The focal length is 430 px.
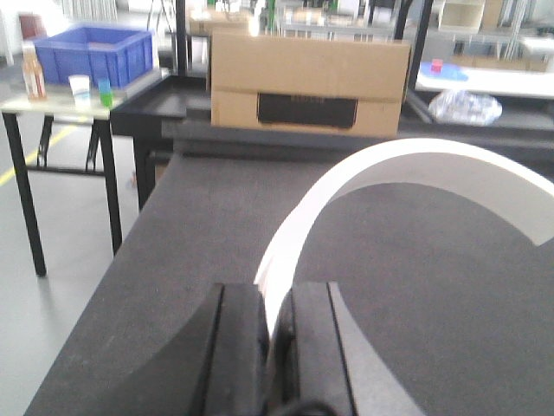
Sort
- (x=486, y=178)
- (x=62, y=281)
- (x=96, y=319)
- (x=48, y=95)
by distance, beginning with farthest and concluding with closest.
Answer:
(x=62, y=281) > (x=48, y=95) > (x=96, y=319) > (x=486, y=178)

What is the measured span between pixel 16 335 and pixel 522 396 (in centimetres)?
161.4

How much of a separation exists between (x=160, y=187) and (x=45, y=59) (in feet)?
3.333

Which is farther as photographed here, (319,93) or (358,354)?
(319,93)

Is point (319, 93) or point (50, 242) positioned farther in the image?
point (50, 242)

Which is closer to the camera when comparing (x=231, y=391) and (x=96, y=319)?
(x=231, y=391)

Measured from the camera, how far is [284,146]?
1.069 meters

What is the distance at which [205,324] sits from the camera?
0.086m

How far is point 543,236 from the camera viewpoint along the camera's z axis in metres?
0.169

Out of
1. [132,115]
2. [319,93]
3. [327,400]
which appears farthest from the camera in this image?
[132,115]

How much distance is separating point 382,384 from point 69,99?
1736 millimetres

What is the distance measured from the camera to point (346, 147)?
3.491 feet

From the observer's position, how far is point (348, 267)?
0.701 metres

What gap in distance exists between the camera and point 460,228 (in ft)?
2.728

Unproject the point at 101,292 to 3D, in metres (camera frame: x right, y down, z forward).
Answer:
(-0.237, 0.150, 0.626)

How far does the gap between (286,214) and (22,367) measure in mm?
1158

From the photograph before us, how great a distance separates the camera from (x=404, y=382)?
19.71 inches

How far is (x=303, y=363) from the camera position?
0.244 feet

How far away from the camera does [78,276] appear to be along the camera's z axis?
72.73 inches

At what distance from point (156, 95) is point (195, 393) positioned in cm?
186.1

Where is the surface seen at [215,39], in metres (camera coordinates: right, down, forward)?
(-0.115, -0.340, 0.983)

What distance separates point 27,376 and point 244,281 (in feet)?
3.749

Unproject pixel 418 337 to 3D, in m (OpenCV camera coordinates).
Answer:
(0.201, 0.195, 0.568)
